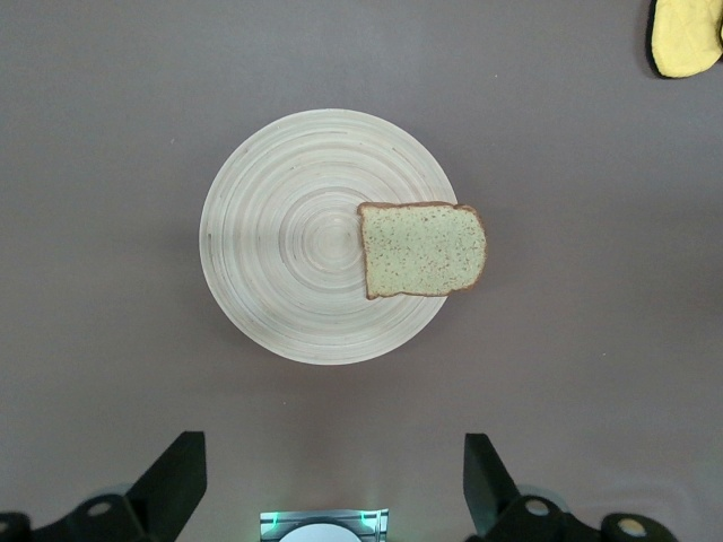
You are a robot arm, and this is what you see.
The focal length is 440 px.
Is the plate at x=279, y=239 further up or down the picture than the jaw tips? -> The plate at x=279, y=239 is further up in the picture.
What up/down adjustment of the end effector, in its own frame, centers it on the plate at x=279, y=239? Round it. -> Move the gripper 0.07 metres up.
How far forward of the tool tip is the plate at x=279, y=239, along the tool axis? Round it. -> The plate at x=279, y=239 is 0.36 metres ahead.
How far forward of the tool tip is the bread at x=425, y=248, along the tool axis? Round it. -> The bread at x=425, y=248 is 0.34 metres ahead.
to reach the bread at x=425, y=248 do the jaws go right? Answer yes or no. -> yes
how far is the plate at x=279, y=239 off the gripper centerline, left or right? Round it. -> Maybe 0.09 metres left.
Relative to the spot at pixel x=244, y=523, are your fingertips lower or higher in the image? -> The fingertips are higher in the image.
